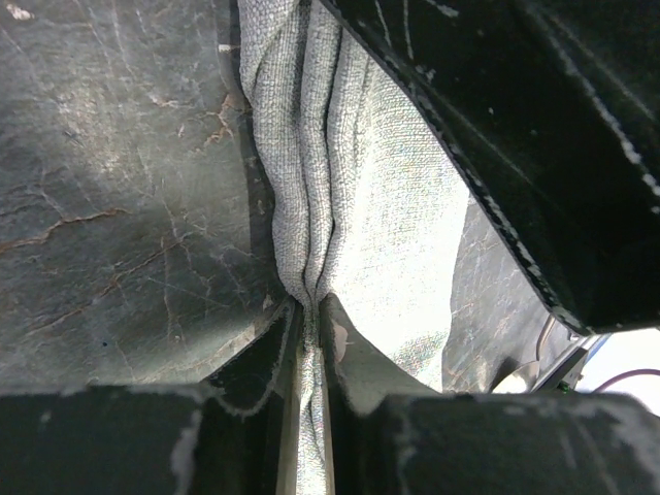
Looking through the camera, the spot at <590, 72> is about 6.3 centimeters away.
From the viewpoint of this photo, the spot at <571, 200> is 7.5 centimeters away.
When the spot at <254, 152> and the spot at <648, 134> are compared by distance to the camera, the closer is the spot at <648, 134>.
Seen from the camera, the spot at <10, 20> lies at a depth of 7.5 centimeters.
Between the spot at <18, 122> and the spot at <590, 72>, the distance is 9.6 centimeters.
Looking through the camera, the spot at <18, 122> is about 8.0 centimeters away.
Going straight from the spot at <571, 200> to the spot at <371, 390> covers 4.6 centimeters.
